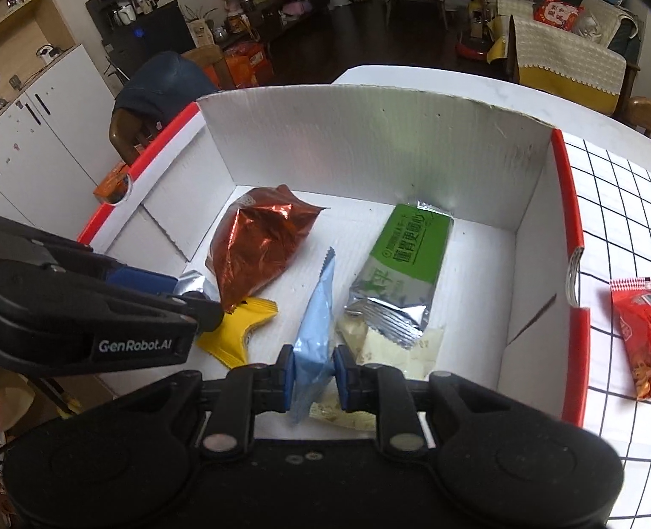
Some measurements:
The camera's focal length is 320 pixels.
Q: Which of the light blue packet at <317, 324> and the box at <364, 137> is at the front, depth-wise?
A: The light blue packet.
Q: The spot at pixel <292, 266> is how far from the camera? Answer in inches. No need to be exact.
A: 10 in.
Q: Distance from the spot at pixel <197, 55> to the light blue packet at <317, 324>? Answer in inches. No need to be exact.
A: 34 in.
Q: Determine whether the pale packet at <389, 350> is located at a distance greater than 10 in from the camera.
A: Nope.
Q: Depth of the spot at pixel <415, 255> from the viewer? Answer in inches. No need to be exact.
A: 8 in.
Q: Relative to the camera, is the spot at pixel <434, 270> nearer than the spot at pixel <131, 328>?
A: Nope.
